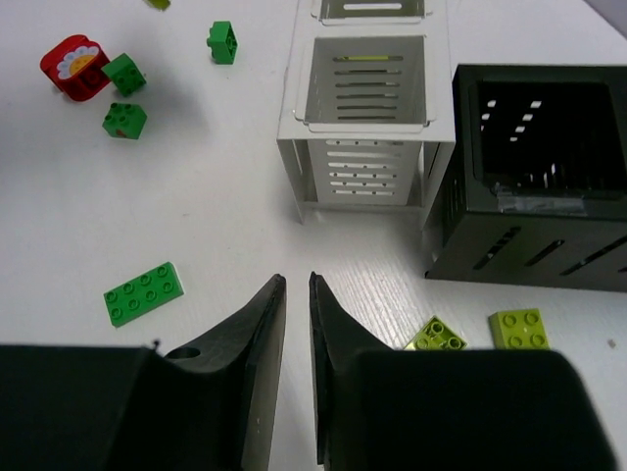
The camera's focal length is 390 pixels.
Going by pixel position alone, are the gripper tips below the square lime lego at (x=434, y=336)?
no
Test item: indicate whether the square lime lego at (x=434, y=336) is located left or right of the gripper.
right
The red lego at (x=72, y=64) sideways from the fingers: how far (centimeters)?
left by 26.3 cm
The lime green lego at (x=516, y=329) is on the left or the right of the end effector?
right
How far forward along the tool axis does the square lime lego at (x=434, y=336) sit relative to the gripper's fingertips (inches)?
1.9 in
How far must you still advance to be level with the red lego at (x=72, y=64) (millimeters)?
335 mm
